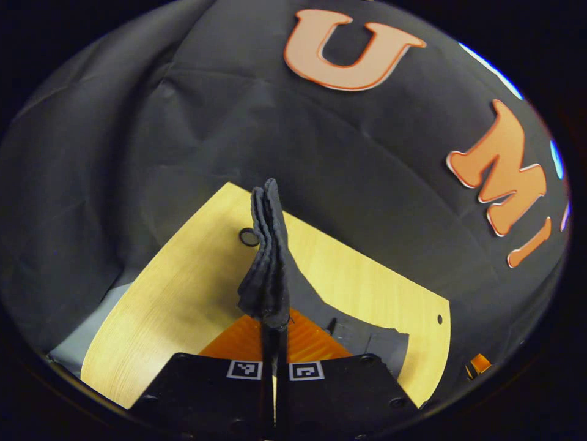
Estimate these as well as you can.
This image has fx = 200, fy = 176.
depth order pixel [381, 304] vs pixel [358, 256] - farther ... Pixel [358, 256]
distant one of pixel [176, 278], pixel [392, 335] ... Pixel [392, 335]
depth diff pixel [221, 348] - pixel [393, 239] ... -42.3cm
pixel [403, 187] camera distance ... 40.0cm
